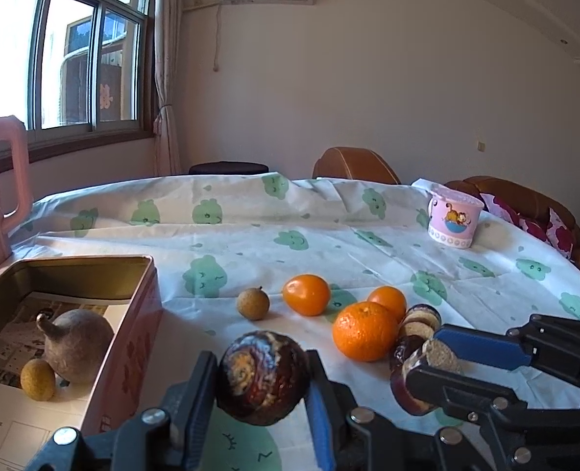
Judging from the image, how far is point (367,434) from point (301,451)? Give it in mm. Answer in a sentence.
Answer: In the real scene, point (367,434) and point (301,451) are separated by 83mm, point to point.
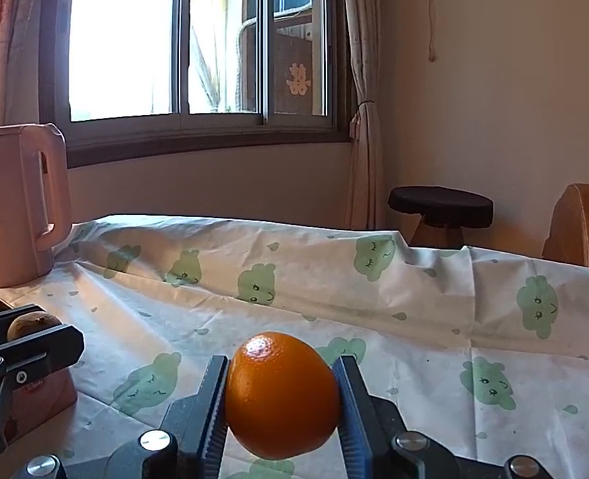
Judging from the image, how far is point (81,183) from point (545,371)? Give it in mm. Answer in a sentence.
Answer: In the real scene, point (81,183) and point (545,371) are separated by 1333mm, point to point.
